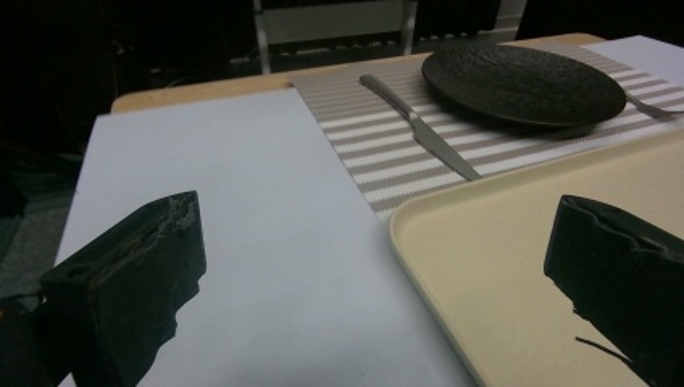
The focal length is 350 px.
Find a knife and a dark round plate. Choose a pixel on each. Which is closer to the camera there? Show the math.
Knife: pixel (418, 128), depth ≈ 34.0 cm
Dark round plate: pixel (523, 83), depth ≈ 40.9 cm
Comparison: 34.0 < 40.9
Closer to the camera: knife
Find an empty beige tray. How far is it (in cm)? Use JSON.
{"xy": [502, 266], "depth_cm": 21.5}
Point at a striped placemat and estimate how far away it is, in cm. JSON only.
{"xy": [379, 136], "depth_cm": 33.4}
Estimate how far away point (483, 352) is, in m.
0.175
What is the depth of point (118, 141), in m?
0.324
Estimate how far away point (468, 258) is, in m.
0.220
